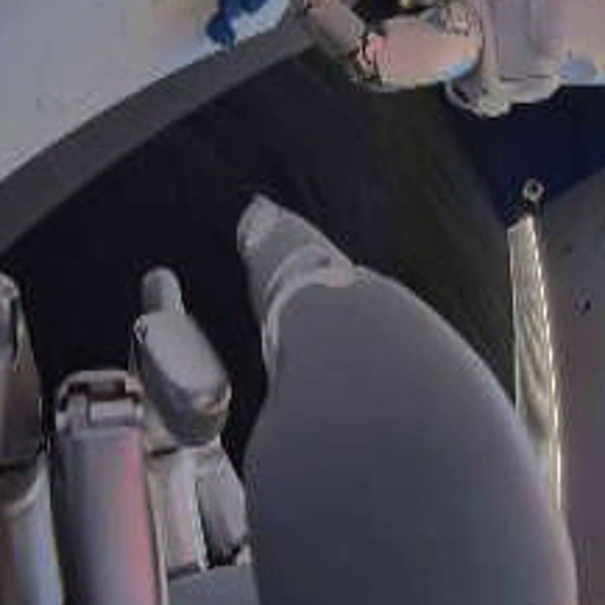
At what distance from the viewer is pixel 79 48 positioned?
16.1 cm

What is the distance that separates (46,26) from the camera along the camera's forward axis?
0.128 m

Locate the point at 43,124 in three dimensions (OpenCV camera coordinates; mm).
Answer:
(-147, -87, 177)

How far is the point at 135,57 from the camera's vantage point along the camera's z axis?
0.218 meters

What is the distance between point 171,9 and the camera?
0.212 m

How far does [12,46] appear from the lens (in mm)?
117

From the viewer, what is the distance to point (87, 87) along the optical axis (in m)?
0.195

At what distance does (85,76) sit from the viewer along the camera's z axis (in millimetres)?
184

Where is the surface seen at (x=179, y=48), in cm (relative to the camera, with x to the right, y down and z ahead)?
(-9.4, -16.4, 26.6)

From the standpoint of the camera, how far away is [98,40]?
171 millimetres

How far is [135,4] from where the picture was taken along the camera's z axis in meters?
0.175
